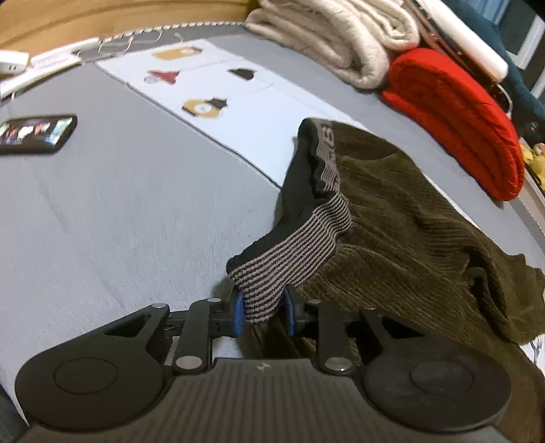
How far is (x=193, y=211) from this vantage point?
260 millimetres

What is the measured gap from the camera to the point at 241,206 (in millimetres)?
279

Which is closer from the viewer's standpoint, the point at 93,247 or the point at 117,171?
the point at 93,247

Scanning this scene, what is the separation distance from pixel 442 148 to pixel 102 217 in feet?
2.95

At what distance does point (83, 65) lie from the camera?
35.6 centimetres

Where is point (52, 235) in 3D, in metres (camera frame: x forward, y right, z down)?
(0.191, -0.217, 0.004)

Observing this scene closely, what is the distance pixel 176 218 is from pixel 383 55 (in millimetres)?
764

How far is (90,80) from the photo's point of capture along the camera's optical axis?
0.33 m

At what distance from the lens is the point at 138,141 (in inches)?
11.50

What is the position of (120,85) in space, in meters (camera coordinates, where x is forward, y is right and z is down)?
(0.352, -0.268, -0.266)

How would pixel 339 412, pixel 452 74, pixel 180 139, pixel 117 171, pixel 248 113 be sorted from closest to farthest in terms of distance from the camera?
pixel 339 412, pixel 117 171, pixel 180 139, pixel 248 113, pixel 452 74

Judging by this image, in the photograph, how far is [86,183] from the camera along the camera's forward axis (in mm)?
235

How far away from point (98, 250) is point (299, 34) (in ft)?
2.83

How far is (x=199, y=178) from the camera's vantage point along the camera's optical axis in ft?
0.94

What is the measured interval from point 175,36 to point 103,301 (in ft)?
2.39

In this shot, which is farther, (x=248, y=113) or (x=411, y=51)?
(x=411, y=51)

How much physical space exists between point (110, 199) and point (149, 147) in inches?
3.70

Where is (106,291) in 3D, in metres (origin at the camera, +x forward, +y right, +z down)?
(0.186, -0.139, 0.052)

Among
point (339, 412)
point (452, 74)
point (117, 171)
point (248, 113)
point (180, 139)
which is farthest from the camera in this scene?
point (452, 74)

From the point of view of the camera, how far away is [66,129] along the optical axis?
0.760ft

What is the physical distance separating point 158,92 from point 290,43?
601mm

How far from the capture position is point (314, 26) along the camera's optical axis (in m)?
0.62

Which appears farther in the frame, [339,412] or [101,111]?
[101,111]
